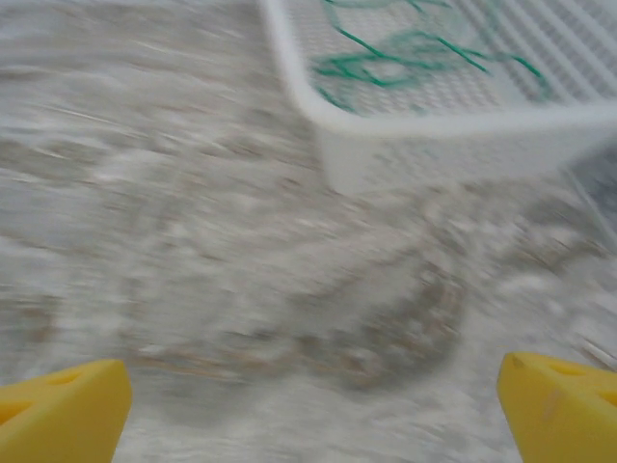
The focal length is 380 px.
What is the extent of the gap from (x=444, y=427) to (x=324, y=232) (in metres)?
0.138

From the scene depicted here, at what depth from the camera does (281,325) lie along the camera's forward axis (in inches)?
8.92

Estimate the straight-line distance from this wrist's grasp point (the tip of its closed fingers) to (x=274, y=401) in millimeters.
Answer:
126

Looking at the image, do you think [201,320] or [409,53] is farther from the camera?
[409,53]

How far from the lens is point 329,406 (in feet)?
0.671

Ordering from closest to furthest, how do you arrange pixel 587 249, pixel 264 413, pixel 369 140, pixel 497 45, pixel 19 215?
pixel 369 140
pixel 264 413
pixel 19 215
pixel 587 249
pixel 497 45

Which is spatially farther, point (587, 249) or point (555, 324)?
point (587, 249)

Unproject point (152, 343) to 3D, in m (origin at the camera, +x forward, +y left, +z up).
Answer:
(0.214, 0.090, -0.064)

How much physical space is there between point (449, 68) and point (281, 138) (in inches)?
7.47

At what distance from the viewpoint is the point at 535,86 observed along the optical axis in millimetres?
328

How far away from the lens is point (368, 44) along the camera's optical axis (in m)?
0.377

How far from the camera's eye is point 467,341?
0.231m

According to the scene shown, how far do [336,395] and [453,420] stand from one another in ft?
0.216

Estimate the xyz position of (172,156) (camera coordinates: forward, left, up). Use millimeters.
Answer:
(289, 106, 58)

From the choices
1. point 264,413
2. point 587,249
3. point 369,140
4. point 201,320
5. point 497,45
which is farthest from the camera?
point 497,45

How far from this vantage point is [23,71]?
326mm

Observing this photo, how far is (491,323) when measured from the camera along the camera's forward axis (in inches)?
9.39

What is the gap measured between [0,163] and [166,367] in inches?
7.98

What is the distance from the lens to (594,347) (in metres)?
0.236

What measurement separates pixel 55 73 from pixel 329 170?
268 millimetres

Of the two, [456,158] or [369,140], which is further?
[456,158]

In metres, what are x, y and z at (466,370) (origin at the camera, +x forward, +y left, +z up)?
(0.221, -0.092, -0.082)

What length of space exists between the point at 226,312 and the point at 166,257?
0.056m

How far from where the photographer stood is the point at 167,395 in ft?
0.658

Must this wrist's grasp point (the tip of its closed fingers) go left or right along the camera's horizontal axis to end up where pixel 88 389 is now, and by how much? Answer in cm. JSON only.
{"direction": "left", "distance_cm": 4.8}

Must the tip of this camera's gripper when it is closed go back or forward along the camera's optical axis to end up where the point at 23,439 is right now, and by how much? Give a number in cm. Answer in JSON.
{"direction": "back", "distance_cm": 3.1}

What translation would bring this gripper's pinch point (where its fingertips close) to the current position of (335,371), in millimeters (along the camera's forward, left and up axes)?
(121, -13, -45)
